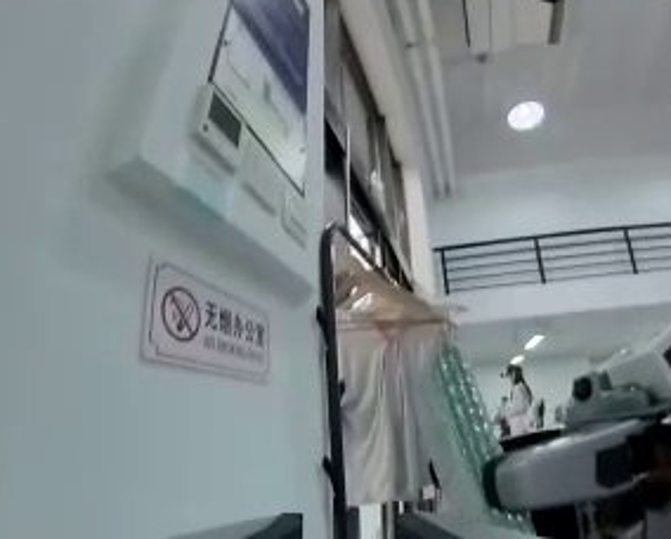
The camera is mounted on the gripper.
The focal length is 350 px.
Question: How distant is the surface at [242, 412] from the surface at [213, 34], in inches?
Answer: About 21.6 in

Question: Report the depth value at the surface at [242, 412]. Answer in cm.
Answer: About 46.5 cm

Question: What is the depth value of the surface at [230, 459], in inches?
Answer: About 16.3 in

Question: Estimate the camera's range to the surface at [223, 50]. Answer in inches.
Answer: About 19.7 in

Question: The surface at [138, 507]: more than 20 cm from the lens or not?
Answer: Yes

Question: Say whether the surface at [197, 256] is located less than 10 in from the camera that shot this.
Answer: No

